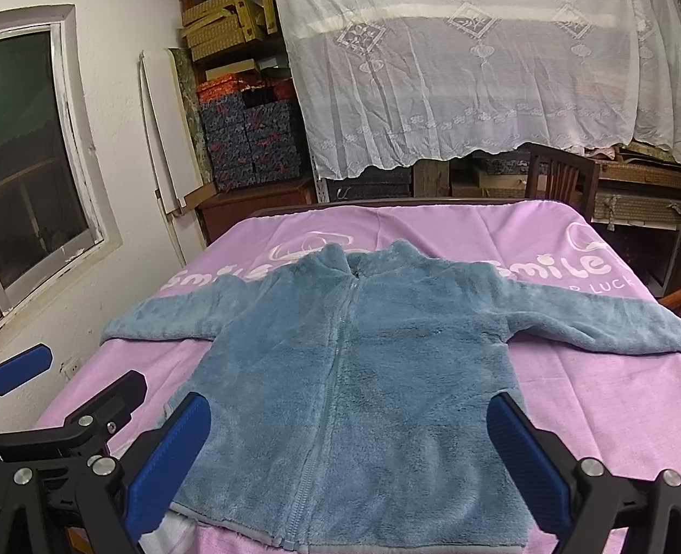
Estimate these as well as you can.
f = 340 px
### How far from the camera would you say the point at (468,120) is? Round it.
That's 115 centimeters.

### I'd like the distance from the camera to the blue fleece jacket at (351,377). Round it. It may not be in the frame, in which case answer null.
It's about 32 centimeters away.

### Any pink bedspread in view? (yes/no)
yes

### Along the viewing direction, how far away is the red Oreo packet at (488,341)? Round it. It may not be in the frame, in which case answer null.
null

